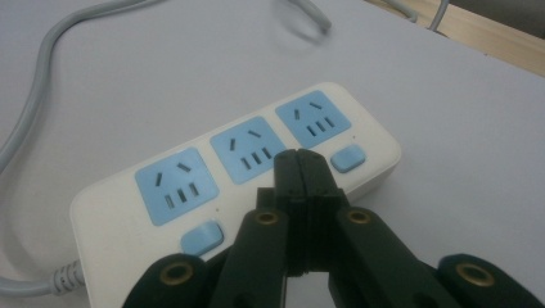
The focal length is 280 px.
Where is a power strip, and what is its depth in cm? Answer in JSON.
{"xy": [167, 208], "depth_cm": 13.3}
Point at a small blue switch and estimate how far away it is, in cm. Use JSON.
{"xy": [203, 239], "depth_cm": 12.4}
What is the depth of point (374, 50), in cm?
24.2
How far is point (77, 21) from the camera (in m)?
0.255
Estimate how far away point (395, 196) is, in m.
0.170
